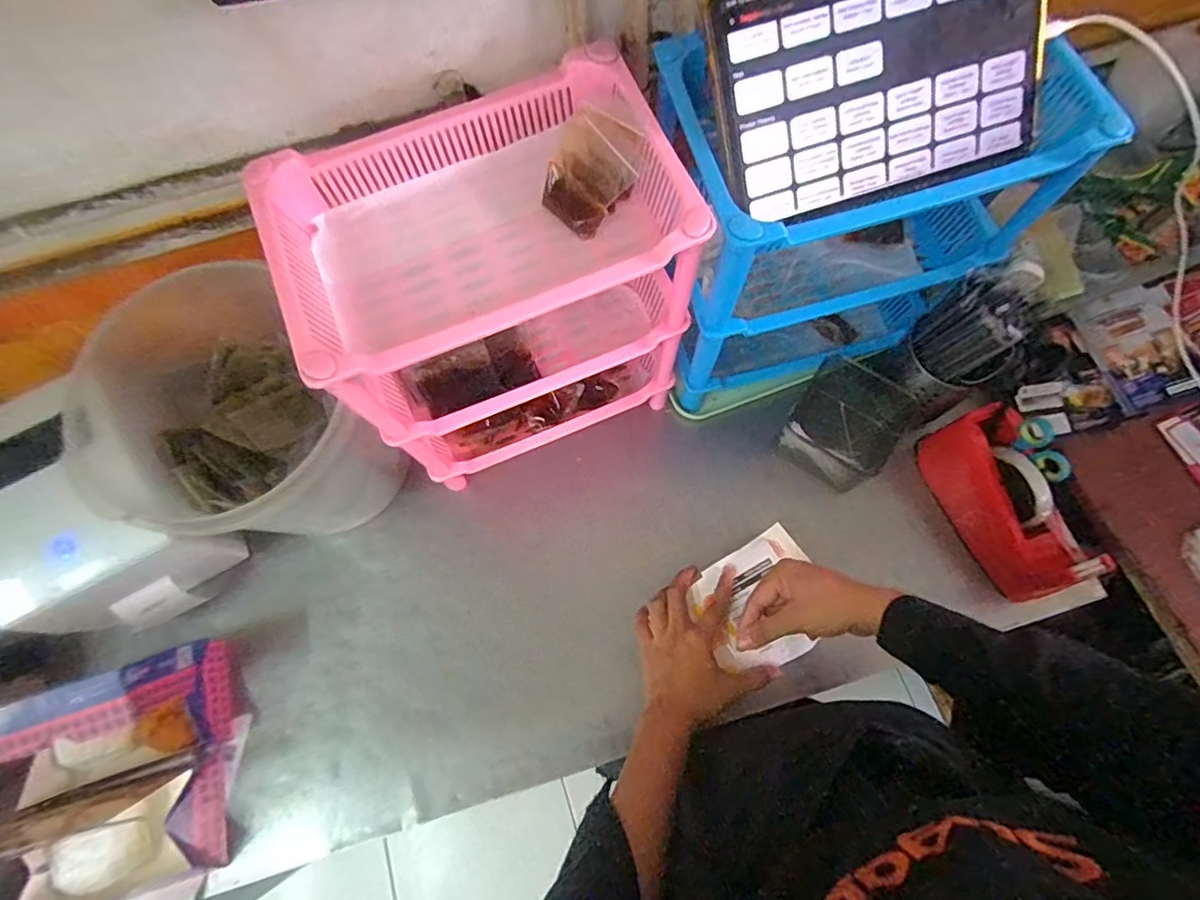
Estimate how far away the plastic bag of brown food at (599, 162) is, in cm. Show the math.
Opposite edges: (626, 112), (574, 233)
Physical size ≈ 10.4 cm
Size in pixels = sqrt((626 - 574)^2 + (233 - 112)^2) = 132 px
Focal length ≈ 570 px
Depth = focal length * physical size / size in pixels = 570 * 10.4 / 132 = 44.9 cm
